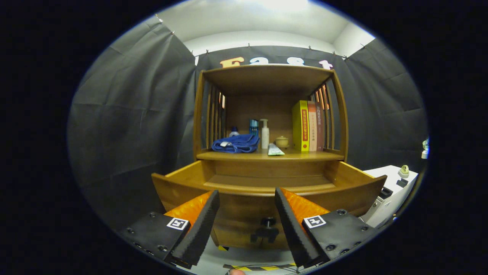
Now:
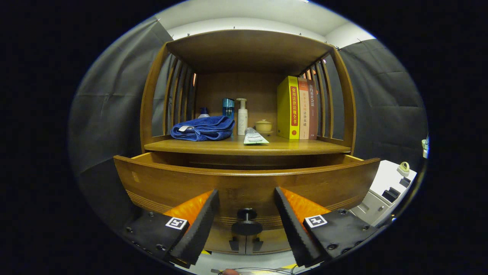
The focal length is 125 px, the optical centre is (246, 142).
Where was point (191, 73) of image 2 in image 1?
[221, 96]
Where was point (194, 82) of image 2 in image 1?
[224, 103]
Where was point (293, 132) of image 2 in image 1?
[304, 145]
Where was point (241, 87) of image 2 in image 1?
[263, 108]
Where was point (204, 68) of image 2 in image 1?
[233, 92]
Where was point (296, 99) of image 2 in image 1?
[306, 120]
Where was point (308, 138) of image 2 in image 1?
[316, 150]
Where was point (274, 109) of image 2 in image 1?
[290, 127]
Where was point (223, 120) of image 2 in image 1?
[252, 138]
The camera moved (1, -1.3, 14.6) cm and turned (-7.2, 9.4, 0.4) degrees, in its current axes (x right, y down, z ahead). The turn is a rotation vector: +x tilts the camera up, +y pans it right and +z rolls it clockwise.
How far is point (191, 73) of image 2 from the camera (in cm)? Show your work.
In image 1: (221, 96)
Lens distortion: too large to triangulate
Estimated depth ≈ 47.8 cm
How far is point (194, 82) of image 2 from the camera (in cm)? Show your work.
In image 1: (224, 103)
Lens distortion: too large to triangulate
Estimated depth ≈ 53.3 cm
